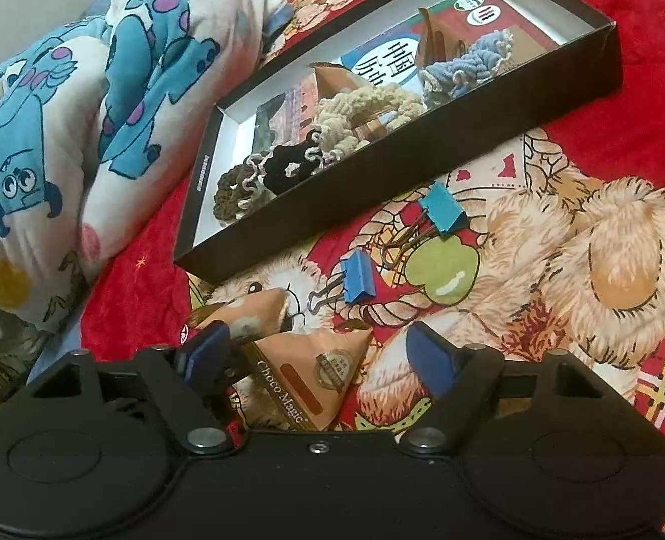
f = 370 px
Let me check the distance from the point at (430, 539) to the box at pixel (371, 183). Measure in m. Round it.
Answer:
It's about 0.18 meters.
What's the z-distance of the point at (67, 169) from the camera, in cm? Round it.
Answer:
Approximately 37 centimeters.
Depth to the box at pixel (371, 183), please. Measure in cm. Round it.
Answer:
Looks like 20 centimeters.
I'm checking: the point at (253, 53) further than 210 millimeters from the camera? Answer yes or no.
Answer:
yes
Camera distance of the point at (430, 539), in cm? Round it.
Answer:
It's about 4 centimeters away.
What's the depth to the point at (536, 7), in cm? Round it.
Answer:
Approximately 19 centimeters.
